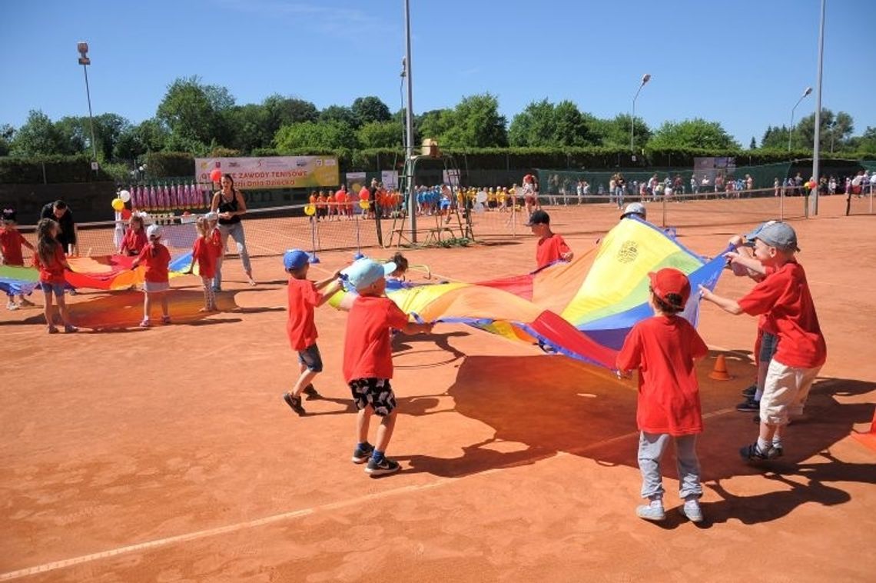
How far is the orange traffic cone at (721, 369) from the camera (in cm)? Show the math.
Edges: (720, 353), (720, 381)
Actual size ≈ 30.7 cm
Size in the image = 381 − 353 = 28 px
Focal length ≈ 670 px
Depth = focal length × actual size / size in the image = 670 × 30.7 / 28 = 734.6 cm
